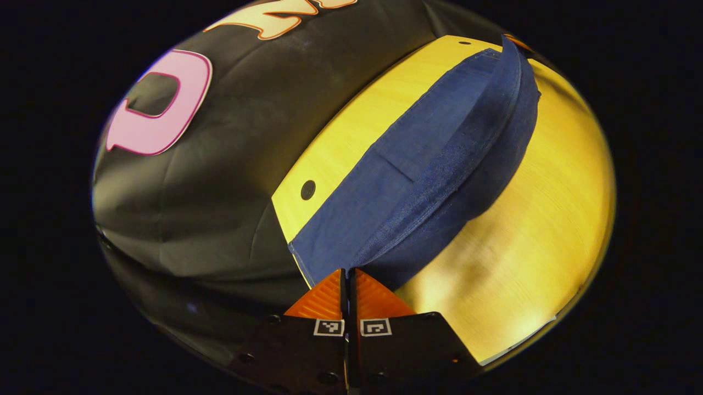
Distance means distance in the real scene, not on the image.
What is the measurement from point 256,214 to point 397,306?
1.929 ft

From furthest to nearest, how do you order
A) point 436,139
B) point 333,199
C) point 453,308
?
point 333,199 > point 436,139 > point 453,308

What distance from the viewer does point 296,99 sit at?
1.179 feet

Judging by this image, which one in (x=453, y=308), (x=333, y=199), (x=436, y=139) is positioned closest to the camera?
(x=453, y=308)

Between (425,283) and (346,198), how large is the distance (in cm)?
23.7

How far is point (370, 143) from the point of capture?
1.217 feet

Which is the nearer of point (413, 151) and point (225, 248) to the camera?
point (413, 151)

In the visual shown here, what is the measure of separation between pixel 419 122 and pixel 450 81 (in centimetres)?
16.0

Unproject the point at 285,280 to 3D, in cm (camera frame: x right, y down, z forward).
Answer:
(-30.2, 41.6, 69.4)

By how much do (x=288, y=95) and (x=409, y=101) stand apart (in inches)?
11.41

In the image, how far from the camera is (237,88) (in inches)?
9.61

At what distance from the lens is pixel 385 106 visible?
376 millimetres

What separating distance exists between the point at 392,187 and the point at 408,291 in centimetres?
20.1

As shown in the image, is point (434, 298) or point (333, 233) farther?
point (333, 233)

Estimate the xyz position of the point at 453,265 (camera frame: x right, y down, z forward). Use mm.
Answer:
(146, 105, 205)

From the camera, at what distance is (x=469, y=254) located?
196mm

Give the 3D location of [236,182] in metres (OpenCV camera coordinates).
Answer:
(-0.329, -0.059, 0.427)

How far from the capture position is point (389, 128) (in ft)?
1.115

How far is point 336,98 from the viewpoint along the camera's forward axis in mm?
431

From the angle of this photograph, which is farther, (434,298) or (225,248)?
(225,248)

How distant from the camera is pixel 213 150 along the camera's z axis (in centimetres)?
31.2

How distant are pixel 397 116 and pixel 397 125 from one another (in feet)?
0.124

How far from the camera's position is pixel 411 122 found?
0.309 metres
